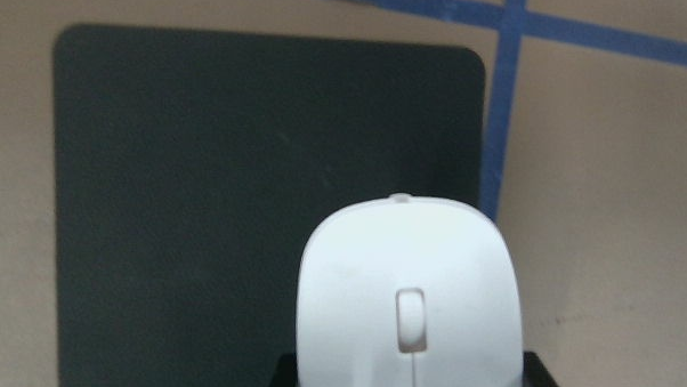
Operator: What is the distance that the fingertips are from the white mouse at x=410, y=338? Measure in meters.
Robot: 0.035
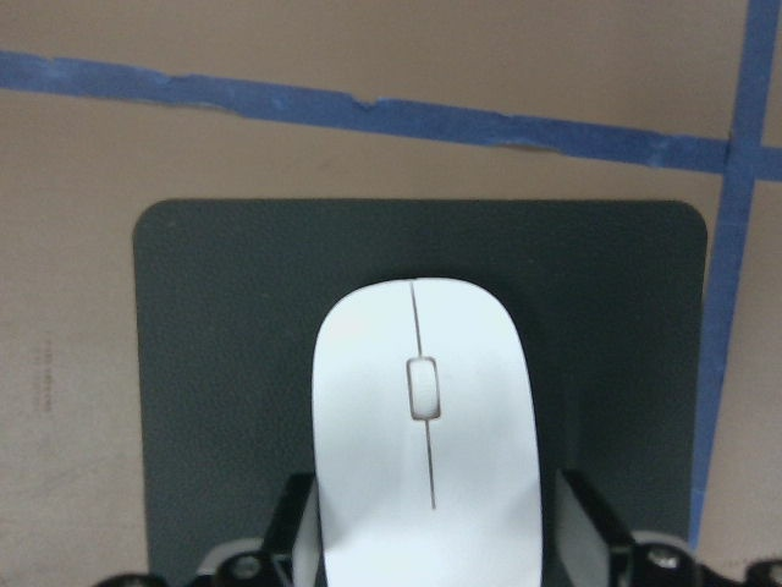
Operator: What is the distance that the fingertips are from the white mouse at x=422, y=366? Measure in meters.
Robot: 0.040
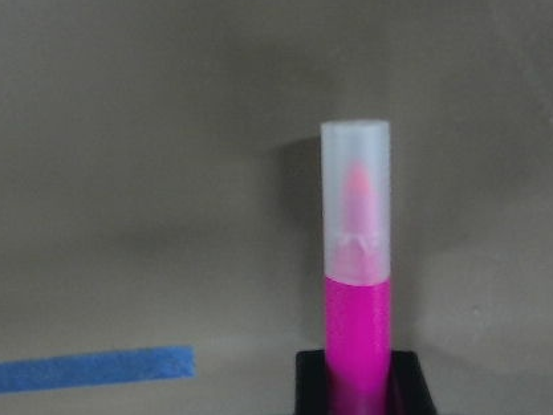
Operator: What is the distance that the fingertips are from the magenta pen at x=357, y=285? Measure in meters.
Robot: 0.039
